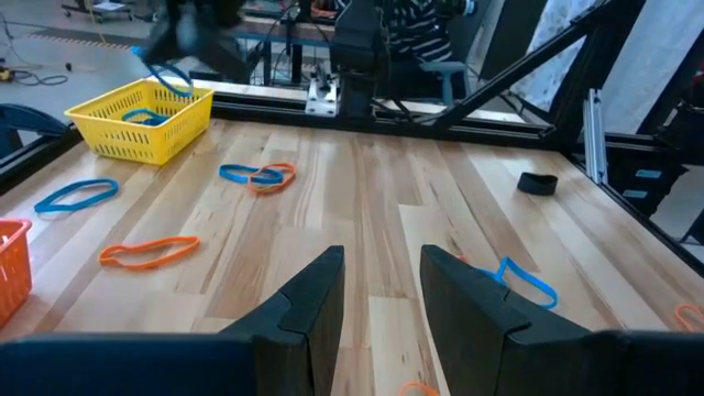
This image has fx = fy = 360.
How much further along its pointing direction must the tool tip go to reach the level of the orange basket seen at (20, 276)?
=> About 11.8 cm
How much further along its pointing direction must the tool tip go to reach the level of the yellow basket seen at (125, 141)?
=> About 31.0 cm
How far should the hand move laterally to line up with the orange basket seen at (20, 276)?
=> 24.6 cm to the left
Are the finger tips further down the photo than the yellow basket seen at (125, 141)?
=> Yes
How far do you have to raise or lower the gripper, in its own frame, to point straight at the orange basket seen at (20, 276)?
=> 8.0 cm down
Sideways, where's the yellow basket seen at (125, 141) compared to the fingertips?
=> 27.5 cm to the left
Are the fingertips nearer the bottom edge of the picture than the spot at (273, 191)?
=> Yes
